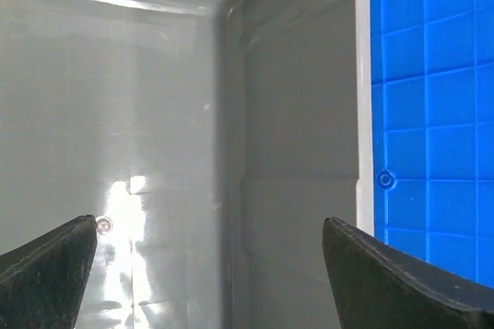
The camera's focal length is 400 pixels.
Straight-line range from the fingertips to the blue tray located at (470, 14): 0.266 meters.
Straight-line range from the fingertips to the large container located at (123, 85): 0.239 meters.
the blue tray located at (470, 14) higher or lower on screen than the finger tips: Higher.
